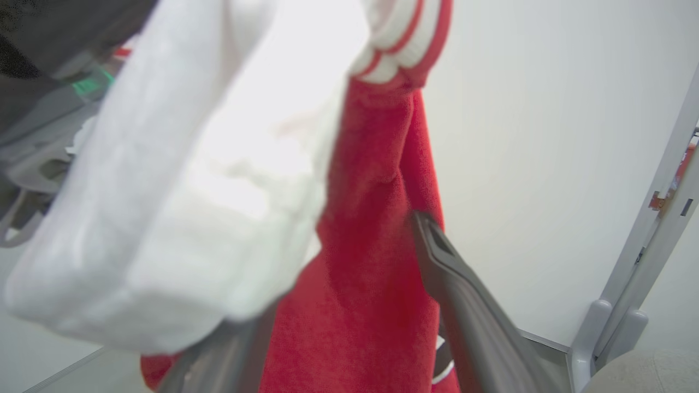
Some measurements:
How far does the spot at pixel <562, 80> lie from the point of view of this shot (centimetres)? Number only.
51.0
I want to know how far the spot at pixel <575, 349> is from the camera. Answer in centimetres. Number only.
60.1
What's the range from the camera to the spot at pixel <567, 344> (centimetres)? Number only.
62.3
